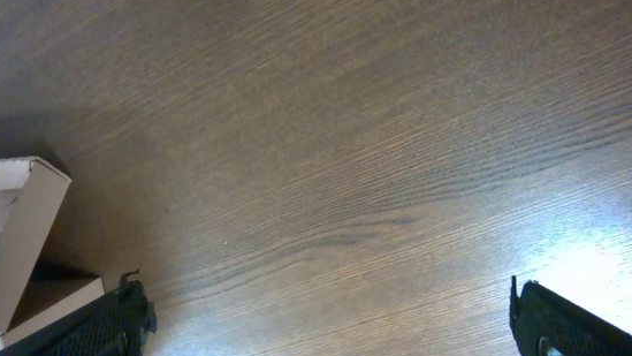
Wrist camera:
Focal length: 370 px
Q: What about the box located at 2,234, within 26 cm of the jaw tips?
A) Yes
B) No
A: B
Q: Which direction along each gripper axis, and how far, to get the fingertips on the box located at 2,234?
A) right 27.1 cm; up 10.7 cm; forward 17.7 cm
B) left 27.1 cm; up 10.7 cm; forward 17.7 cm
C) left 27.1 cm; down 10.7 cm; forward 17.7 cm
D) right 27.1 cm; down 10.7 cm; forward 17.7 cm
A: C
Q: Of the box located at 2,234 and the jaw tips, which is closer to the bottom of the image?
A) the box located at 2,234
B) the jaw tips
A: B
